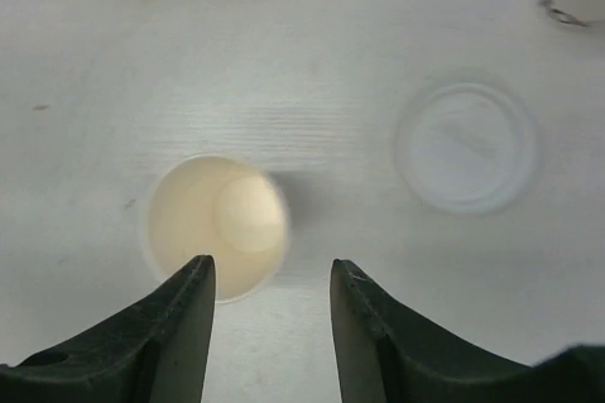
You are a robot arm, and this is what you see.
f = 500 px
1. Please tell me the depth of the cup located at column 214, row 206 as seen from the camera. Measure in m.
Approximately 0.399 m
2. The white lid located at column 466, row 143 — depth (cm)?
Approximately 35.4 cm
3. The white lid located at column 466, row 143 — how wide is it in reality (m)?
Approximately 0.097 m
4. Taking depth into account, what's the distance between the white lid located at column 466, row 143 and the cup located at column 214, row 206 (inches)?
Approximately 7.7 in
